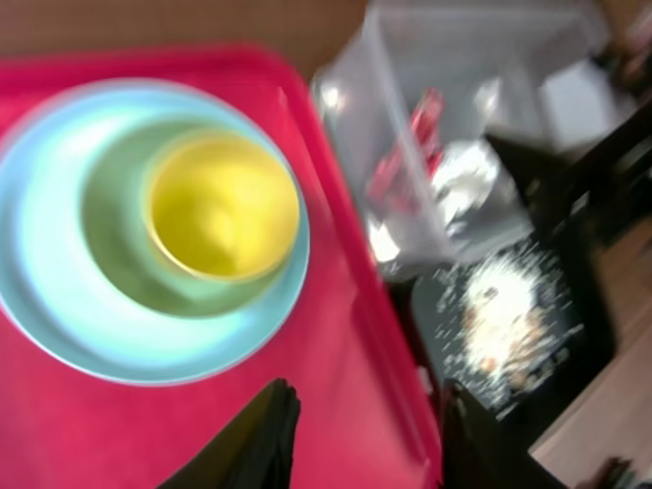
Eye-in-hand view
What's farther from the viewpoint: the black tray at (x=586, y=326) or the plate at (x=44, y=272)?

The black tray.

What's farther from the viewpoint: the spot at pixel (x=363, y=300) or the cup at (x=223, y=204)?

The spot at pixel (x=363, y=300).

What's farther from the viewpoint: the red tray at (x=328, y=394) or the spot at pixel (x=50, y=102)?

The red tray at (x=328, y=394).

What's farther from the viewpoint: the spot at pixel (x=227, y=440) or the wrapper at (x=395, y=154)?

The wrapper at (x=395, y=154).

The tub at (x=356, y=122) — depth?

0.331 m.

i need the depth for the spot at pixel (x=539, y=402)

0.423 m.

